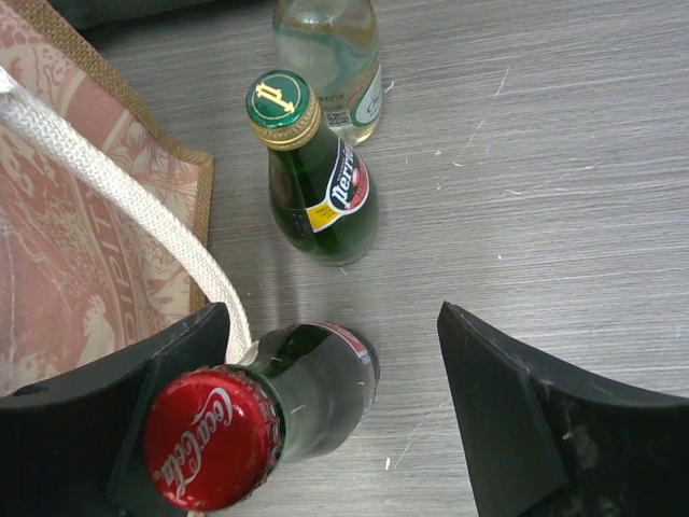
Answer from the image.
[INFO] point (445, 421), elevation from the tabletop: 0.0cm
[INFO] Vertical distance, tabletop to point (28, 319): 20.9cm
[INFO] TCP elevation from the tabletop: 17.8cm
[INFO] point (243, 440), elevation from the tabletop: 24.3cm
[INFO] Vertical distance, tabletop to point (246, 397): 24.2cm
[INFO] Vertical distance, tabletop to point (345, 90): 8.9cm
